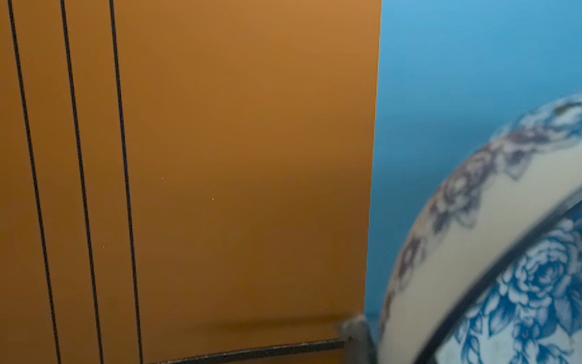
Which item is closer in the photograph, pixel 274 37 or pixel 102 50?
pixel 274 37

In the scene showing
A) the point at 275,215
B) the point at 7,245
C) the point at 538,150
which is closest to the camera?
the point at 538,150

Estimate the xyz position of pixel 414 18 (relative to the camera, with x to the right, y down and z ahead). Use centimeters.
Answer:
(9.4, -11.8, 33.5)

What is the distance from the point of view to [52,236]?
1.503 feet

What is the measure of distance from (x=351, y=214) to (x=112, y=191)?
198 millimetres

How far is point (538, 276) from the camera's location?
12.9 centimetres

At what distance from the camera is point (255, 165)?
0.41 m

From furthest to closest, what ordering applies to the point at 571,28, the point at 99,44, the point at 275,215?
the point at 275,215, the point at 99,44, the point at 571,28

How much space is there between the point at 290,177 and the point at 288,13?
12.8 cm

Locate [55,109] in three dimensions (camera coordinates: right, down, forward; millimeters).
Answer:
(-179, -58, 408)

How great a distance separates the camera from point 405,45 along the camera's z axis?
0.34 meters

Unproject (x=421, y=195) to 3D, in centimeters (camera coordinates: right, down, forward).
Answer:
(11.3, 1.0, 39.6)

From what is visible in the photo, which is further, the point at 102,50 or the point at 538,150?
the point at 102,50

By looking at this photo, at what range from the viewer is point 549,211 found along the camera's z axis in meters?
0.06

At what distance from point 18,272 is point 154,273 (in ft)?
0.37

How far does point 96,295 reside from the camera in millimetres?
479

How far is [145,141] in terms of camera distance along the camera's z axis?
0.41 meters

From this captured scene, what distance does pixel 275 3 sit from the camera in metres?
0.35

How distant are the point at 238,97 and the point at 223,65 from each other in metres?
0.03

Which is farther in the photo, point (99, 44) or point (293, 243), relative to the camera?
point (293, 243)

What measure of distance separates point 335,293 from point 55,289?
0.797 ft

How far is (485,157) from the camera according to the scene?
0.256ft

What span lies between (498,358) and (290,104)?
275 millimetres
